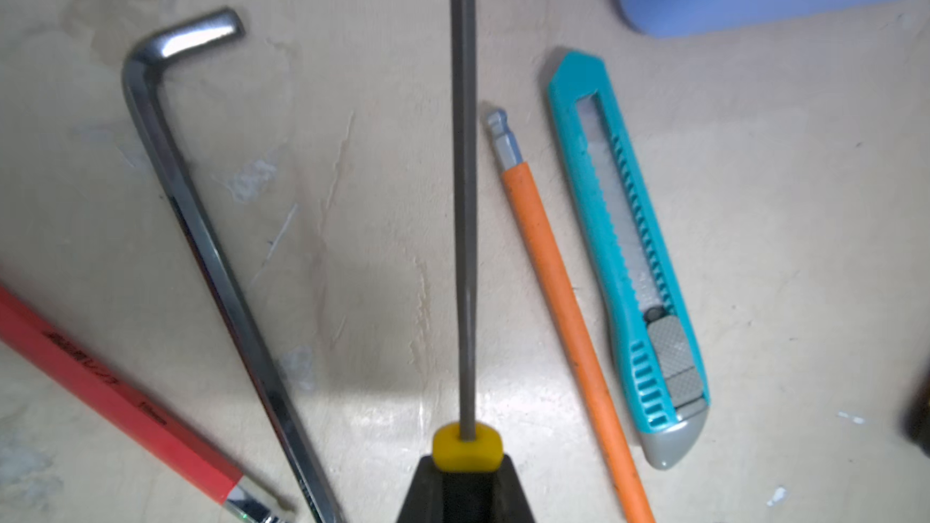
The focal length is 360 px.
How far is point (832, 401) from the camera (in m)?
0.168
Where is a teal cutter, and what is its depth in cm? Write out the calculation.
Pixel: (656, 353)
Edges: (575, 52), (684, 455)
Size in the image = √((684 − 575)² + (455 − 52)²) = 417 px
True size ≈ 15.6 cm
Distance from the camera = focal length × true size / size in the image = 360 × 15.6 / 417 = 13.5 cm
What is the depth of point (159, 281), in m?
0.136
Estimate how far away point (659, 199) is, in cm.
15.2
